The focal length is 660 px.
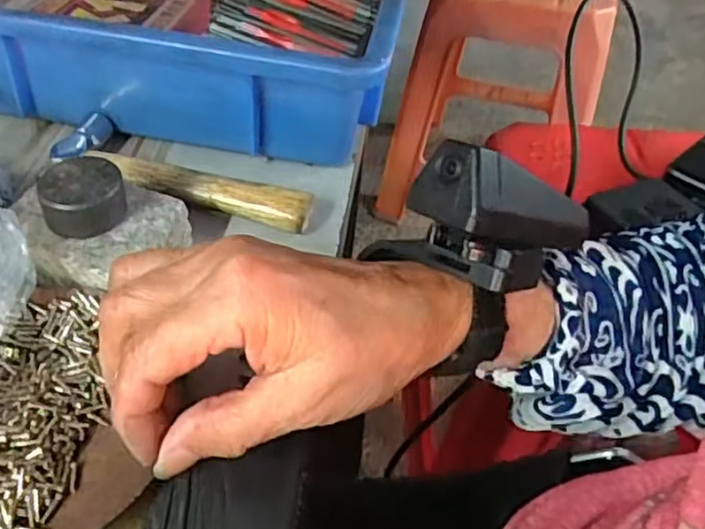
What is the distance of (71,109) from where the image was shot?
0.384 metres

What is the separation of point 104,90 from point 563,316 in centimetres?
27.6

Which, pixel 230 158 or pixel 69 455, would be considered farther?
pixel 230 158

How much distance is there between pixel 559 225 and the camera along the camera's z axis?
0.258 meters

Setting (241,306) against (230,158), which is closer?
(241,306)

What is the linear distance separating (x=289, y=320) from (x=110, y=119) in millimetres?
242

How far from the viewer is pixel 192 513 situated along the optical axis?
22.8 cm

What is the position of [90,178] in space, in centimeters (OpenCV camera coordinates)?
(-12.1, -3.9, 28.9)

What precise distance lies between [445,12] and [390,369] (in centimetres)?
97.6

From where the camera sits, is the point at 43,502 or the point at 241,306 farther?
the point at 43,502

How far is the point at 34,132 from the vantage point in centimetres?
39.5

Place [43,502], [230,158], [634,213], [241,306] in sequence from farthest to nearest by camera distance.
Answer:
[634,213] → [230,158] → [43,502] → [241,306]

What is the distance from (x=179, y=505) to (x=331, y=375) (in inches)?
2.78

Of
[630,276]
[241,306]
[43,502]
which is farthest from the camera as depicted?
[630,276]

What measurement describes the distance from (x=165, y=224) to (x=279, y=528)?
145mm

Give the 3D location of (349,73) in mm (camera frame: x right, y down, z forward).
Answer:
(-3, -96, 327)

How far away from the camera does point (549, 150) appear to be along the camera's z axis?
0.665 meters

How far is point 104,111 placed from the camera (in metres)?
0.385

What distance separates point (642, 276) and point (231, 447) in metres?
0.204

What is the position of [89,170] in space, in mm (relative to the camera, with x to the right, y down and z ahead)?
(-123, -44, 294)

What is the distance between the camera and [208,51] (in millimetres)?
330

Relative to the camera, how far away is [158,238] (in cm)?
29.8

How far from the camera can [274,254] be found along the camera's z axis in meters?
0.219
